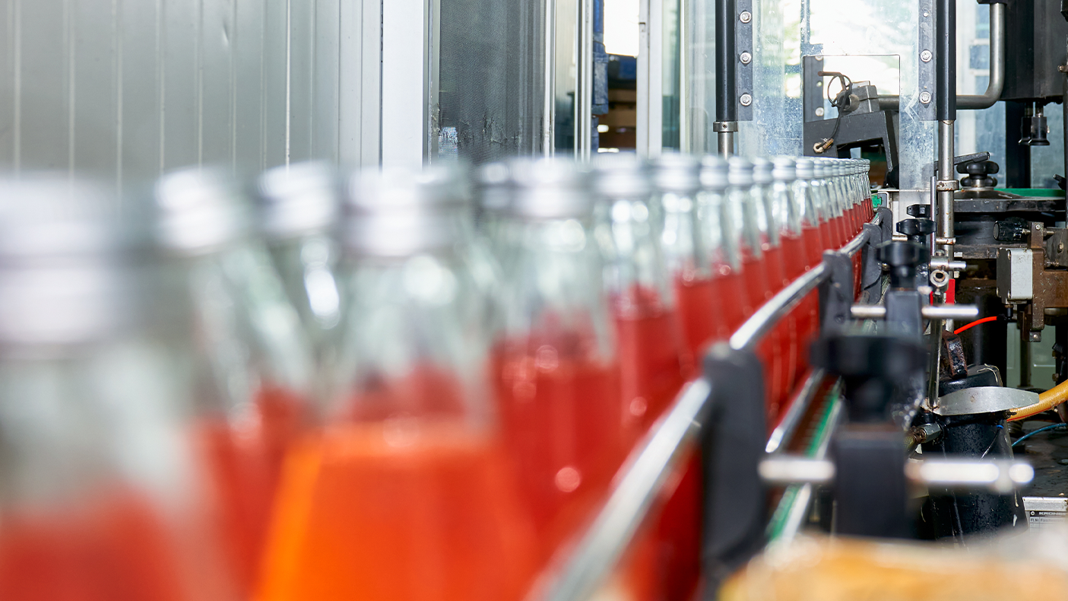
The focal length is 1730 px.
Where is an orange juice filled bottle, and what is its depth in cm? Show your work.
Location: (232, 351)
Edges: (204, 172), (251, 584)
Span in pixels = √((251 − 204)² + (584 − 172)²) = 415 px
Physical span ≈ 12.3 cm
Depth = focal length × physical span / span in pixels = 1730 × 12.3 / 415 = 51.3 cm
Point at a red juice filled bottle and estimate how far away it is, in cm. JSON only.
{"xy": [644, 397], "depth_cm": 61.9}
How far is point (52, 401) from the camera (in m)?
0.466
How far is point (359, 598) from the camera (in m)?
0.513
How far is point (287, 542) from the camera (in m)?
0.518
